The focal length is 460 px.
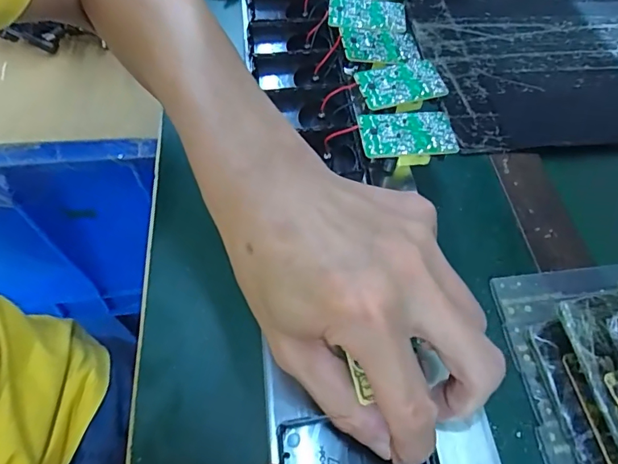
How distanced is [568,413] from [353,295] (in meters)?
0.202

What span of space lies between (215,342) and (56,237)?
0.330 metres

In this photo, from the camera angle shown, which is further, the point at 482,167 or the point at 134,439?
the point at 482,167

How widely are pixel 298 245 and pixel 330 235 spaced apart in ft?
0.045

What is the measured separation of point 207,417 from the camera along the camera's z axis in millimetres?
301

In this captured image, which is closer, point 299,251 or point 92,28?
point 299,251

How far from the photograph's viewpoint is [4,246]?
539 millimetres

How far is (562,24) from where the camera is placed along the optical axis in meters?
0.493

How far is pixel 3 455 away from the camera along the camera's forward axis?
13.65 inches

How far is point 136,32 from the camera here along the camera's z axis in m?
0.276

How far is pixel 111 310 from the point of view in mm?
722

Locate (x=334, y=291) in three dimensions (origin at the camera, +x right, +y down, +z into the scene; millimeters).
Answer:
(10, 22, 170)

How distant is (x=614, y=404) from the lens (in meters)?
0.249

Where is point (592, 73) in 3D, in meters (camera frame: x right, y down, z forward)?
(0.307, -0.171, 0.451)

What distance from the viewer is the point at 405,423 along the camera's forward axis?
177 mm

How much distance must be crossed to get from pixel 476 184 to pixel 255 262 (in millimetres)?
260

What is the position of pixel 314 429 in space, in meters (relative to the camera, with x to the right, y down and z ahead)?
(0.004, 0.106, 0.258)

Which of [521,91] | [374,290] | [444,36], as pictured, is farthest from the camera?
[444,36]

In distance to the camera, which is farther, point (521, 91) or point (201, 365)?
point (521, 91)

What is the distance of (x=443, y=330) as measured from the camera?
178 mm

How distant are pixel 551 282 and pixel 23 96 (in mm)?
520

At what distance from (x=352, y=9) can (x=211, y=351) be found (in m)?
0.290

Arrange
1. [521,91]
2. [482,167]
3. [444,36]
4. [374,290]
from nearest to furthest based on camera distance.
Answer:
1. [374,290]
2. [482,167]
3. [521,91]
4. [444,36]
